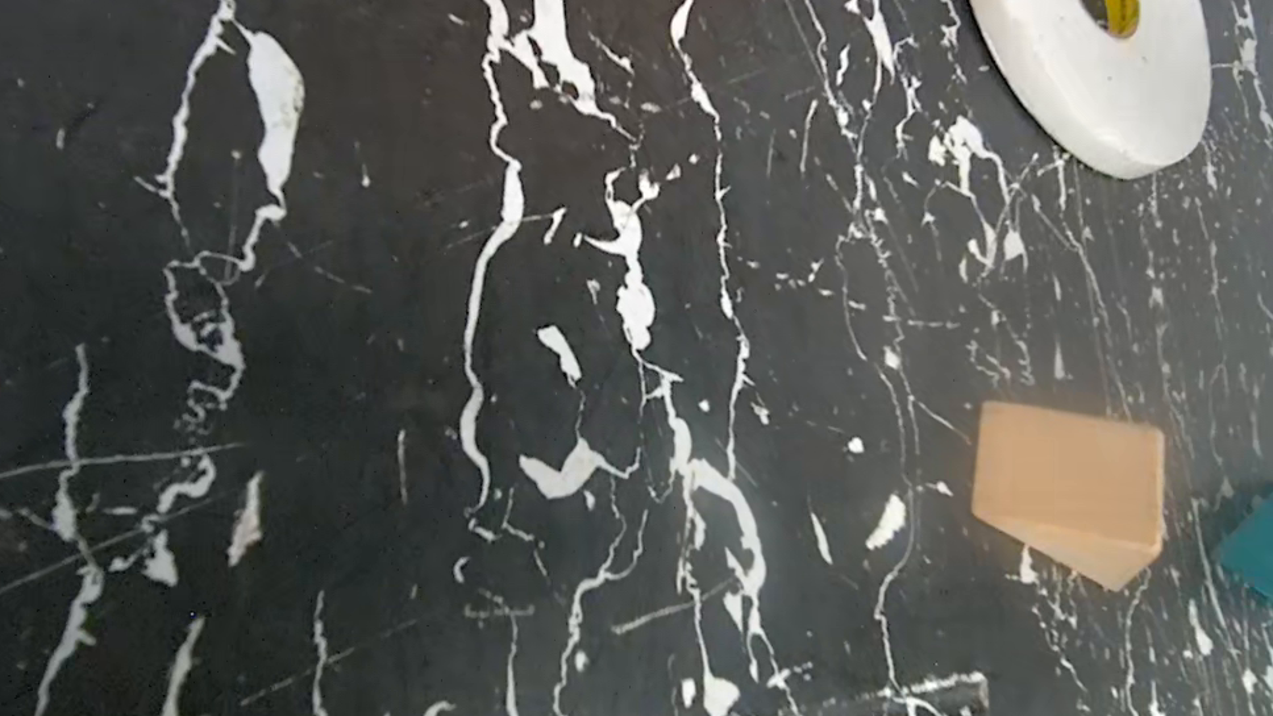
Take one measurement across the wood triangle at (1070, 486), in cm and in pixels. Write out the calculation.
Actual size ≈ 3.4 cm
Opposite edges: (1059, 562), (1081, 414)
Size in pixels = √((1081 - 1059)² + (562 - 414)²) = 150 px
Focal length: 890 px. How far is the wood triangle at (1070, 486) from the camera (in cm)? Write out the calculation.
Depth = focal length × actual size / size in pixels = 890 × 3.4 / 150 = 20.2 cm
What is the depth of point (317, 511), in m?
0.138
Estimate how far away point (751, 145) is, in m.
0.202
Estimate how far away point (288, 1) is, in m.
0.154
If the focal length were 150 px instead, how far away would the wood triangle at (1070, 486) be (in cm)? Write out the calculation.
Depth = focal length × actual size / size in pixels = 150 × 3.4 / 150 = 3.4 cm
